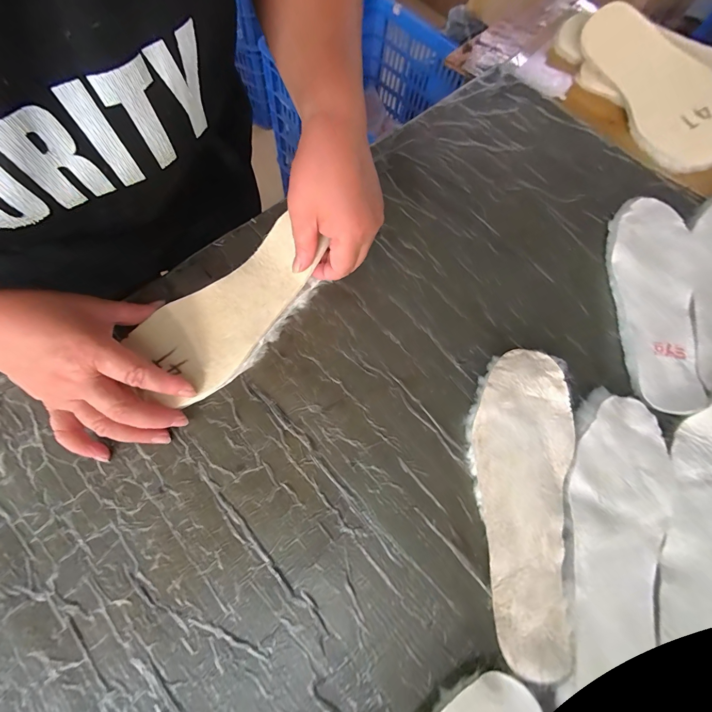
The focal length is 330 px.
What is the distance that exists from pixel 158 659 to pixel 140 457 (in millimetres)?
145

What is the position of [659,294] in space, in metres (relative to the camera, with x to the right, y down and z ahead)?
(0.330, -0.066, 0.360)

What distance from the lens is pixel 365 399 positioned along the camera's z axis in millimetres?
316

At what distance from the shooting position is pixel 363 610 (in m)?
0.261

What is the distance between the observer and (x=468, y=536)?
0.284 meters

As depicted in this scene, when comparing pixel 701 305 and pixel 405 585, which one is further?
pixel 701 305

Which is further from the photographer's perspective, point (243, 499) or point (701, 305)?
point (701, 305)

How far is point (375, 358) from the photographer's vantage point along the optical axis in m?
0.328

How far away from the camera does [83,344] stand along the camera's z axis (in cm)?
23.9

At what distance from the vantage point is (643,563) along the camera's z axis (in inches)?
10.70

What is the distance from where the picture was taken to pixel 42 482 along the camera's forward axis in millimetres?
267

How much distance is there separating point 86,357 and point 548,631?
1.328 ft

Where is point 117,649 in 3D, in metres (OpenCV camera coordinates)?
(-0.173, 0.213, 0.239)

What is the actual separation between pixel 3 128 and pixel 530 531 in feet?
1.399

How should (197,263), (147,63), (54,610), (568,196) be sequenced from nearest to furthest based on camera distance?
(147,63) → (54,610) → (197,263) → (568,196)

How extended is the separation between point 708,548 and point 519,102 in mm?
554

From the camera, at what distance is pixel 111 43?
0.167m

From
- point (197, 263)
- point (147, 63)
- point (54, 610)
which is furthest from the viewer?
point (197, 263)

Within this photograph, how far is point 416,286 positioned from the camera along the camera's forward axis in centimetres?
35.9

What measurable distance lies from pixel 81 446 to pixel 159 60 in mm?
272

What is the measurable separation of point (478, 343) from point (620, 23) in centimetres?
52.4

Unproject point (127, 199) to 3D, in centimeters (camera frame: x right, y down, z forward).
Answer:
(-17.5, -11.9, 25.2)

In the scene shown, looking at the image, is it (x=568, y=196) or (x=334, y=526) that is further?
(x=568, y=196)
